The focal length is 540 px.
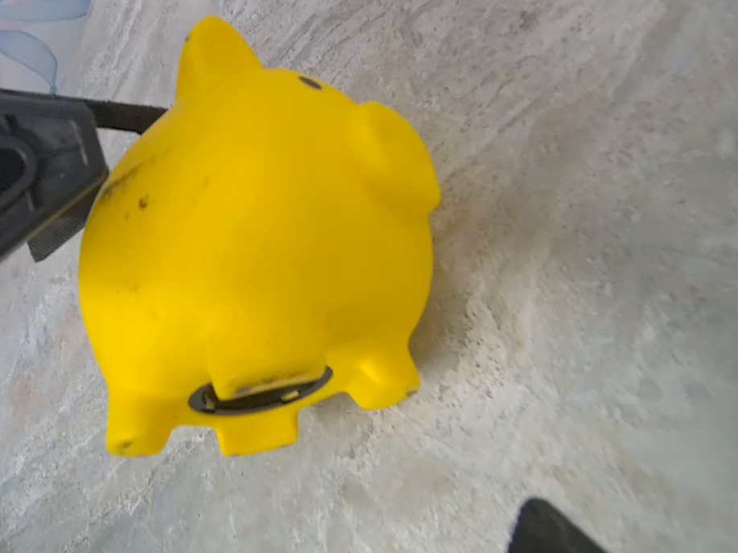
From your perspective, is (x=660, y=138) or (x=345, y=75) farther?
(x=345, y=75)

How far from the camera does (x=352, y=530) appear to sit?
0.661 feet

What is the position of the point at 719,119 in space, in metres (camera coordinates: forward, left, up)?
(0.159, -0.088, 0.039)

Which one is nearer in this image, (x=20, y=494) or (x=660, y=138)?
(x=660, y=138)

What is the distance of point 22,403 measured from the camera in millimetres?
371

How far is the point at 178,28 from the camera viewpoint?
328mm

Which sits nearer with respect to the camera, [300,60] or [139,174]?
[139,174]

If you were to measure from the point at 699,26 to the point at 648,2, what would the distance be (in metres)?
0.016

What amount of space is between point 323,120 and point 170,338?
0.213 ft

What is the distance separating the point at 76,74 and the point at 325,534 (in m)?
0.397

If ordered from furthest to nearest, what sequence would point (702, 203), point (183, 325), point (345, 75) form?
point (345, 75) > point (702, 203) > point (183, 325)

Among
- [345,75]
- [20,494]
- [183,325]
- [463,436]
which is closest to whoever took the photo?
[183,325]

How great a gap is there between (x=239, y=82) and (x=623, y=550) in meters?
0.148

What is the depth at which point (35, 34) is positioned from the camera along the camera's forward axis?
45.4cm

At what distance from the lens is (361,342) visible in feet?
0.499

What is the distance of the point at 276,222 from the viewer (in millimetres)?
127

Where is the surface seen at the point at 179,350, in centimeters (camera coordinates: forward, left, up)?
(13.2, 4.8, -1.7)

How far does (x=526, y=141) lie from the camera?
187mm

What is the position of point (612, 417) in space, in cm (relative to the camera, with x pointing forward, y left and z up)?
(16.4, -6.1, -3.4)

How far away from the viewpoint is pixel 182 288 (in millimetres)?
126

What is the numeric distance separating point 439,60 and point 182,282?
135mm

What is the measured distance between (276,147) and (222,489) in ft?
0.552

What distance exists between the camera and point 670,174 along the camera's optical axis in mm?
164
